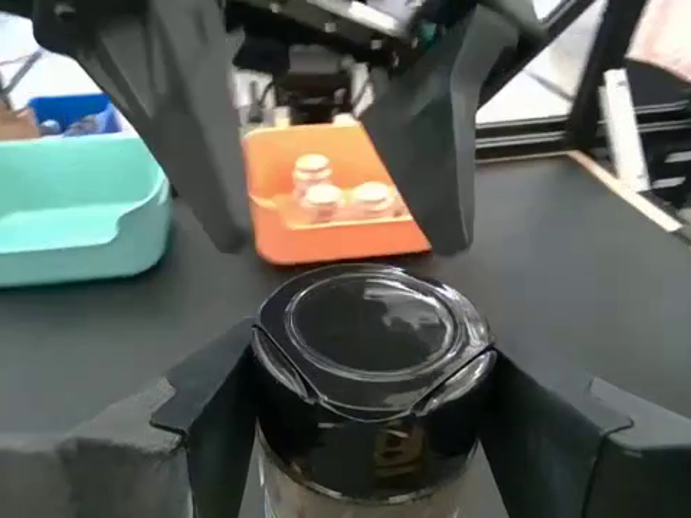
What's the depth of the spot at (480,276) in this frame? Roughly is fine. About 0.44 m.
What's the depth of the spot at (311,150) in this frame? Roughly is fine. About 0.50 m.
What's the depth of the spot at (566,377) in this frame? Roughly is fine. About 0.08 m.
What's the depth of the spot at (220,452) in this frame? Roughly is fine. About 0.07 m.
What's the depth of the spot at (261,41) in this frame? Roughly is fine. About 0.16 m.
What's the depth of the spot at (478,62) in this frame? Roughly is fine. About 0.16 m.
